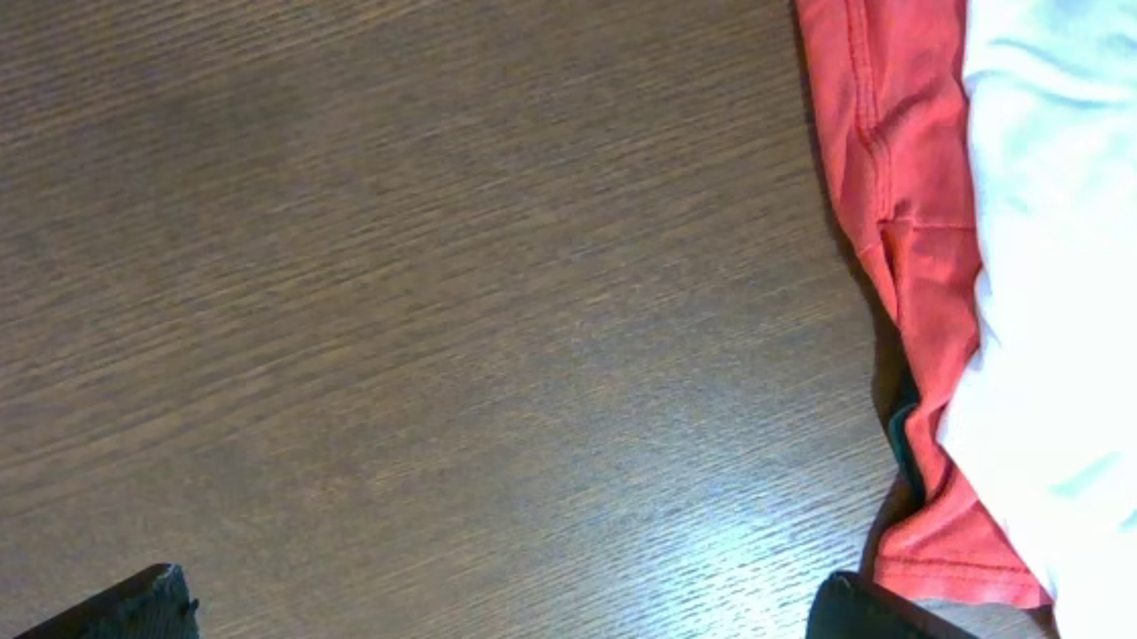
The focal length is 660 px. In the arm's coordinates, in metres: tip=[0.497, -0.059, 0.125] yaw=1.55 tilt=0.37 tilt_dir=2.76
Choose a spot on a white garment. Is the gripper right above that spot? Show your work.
White garment: pixel (1050, 416)
Where the gripper would land: (449, 431)
Gap right in the image ≈ 0.211 m
Gap up in the image ≈ 0.005 m
Image right, in the arm's axes = (cos(yaw), sin(yaw)) = (cos(1.55), sin(1.55)) = (0.021, 1.000)
Image up, in the arm's axes = (-sin(yaw), cos(yaw)) = (-1.000, 0.021)
Move = gap right × image right + gap up × image up = 0.211 × (0.021, 1.000) + 0.005 × (-1.000, 0.021) = (-0.001, 0.211) m
Target = tip + move = (0.497, -0.059) + (-0.001, 0.211) = (0.496, 0.152) m
Distance to move = √((-0.001)² + 0.211²) = 0.211 m
Lined up (within 0.02 m)? 0.211 ≥ 0.02, so no
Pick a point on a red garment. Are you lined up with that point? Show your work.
Red garment: pixel (883, 39)
Where the gripper would land: (449, 431)
Gap right in the image ≈ 0.147 m
Gap up in the image ≈ 0.134 m
Image right, in the arm's axes = (cos(yaw), sin(yaw)) = (cos(1.55), sin(1.55)) = (0.021, 1.000)
Image up, in the arm's axes = (-sin(yaw), cos(yaw)) = (-1.000, 0.021)
Move = gap right × image right + gap up × image up = 0.147 × (0.021, 1.000) + 0.134 × (-1.000, 0.021) = (-0.131, 0.150) m
Target = tip + move = (0.497, -0.059) + (-0.131, 0.150) = (0.366, 0.091) m
Distance to move = √((-0.131)² + 0.150²) = 0.199 m
Lined up (within 0.02 m)? 0.199 ≥ 0.02, so no
